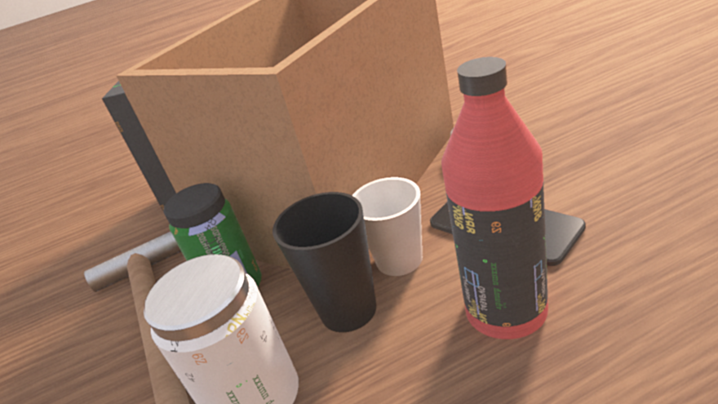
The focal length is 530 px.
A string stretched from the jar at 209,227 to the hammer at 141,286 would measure 5.3 in.
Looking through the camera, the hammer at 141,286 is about 21.6 in away.
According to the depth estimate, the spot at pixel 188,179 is 21.7 in from the camera.
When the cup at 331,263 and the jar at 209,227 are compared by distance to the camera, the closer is the cup.
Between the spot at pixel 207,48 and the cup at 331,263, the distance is 12.2 in.
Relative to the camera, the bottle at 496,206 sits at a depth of 13.7 in.
